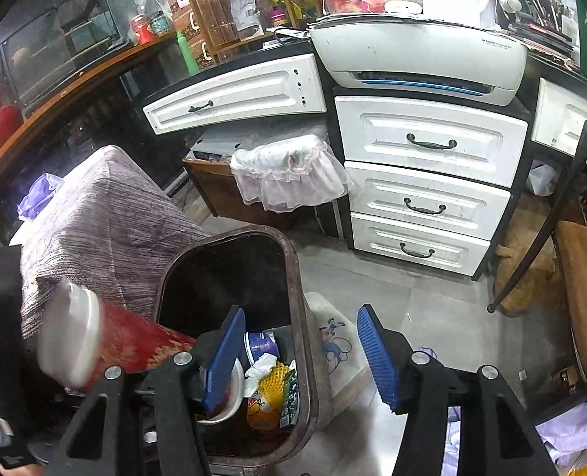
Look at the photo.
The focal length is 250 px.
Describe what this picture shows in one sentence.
A gripper with blue pads reaches over a dark brown bin with some rubbish in it, in a cluttered room with white drawers and a cloth-covered table.

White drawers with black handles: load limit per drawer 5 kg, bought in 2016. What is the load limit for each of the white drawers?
5 kg

For the spot at pixel [405, 282] and the brown plastic bin at [297, 294], which is farther from the camera? Reply in plain English.
Depth comparison of the spot at pixel [405, 282] and the brown plastic bin at [297, 294]: the farther is the spot at pixel [405, 282].

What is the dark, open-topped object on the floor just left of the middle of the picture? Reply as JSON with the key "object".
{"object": "trash bin"}

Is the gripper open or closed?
It is open.

